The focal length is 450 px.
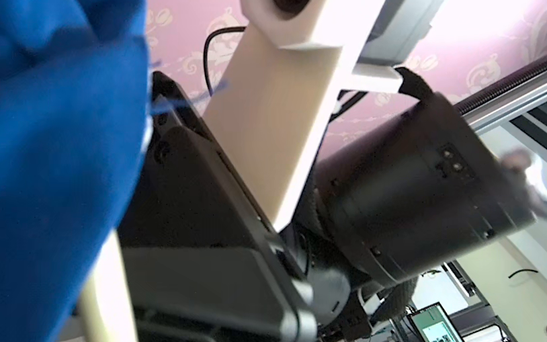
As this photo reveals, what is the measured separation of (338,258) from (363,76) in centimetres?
9.2

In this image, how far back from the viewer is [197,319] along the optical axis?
10.3 cm

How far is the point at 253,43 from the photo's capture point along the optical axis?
15.5cm

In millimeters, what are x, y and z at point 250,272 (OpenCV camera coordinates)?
(-7, 23, 120)

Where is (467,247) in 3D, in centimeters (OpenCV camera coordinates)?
(6.6, 2.5, 20.1)

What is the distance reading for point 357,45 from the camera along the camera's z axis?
0.132 metres

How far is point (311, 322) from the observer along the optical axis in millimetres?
129

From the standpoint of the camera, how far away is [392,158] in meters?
0.200

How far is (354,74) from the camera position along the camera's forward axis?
13.9 cm

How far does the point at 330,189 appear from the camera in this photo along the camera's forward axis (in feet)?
0.677

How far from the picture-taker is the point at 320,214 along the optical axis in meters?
0.206

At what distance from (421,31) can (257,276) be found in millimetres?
81

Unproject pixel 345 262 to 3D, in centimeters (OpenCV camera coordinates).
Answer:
(2.6, 3.5, 21.3)

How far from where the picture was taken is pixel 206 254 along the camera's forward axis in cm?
11.5
